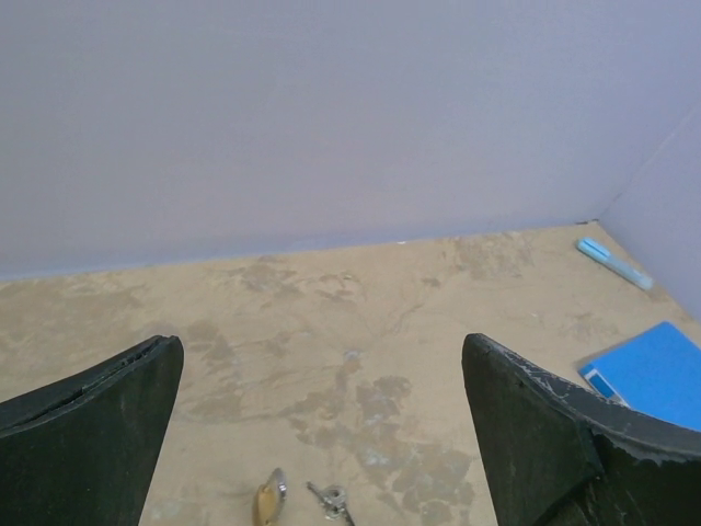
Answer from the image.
How far into the scene is the spot at pixel 228,373, counting from the camera? Measure in millimeters. Reply in plain English.
405 millimeters from the camera.

Find the distance between the spot at pixel 480,304 and the camera. Measure in millimeters. Reply in plain English.
It's 568 millimeters away.

Okay, the spot at pixel 305,238 versus the spot at pixel 193,297: which one's closer to the camera? Reply in plain English.
The spot at pixel 193,297 is closest.

